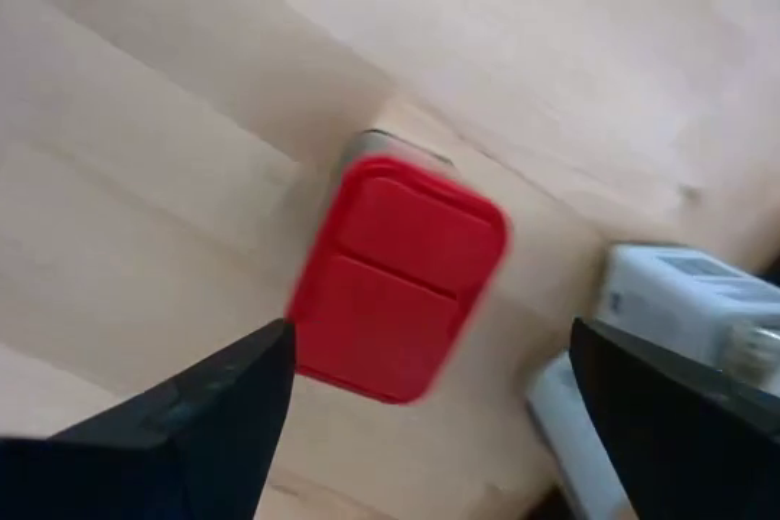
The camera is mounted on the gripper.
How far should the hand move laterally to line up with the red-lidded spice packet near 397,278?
Measured sideways from the fingers, the position of the red-lidded spice packet near 397,278 is 1.1 centimetres left.
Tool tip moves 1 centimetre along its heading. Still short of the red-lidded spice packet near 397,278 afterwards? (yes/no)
Yes.
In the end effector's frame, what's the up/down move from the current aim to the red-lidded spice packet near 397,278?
The vertical component of the red-lidded spice packet near 397,278's offset from the gripper axis, in the wrist image, is 0.5 centimetres up.
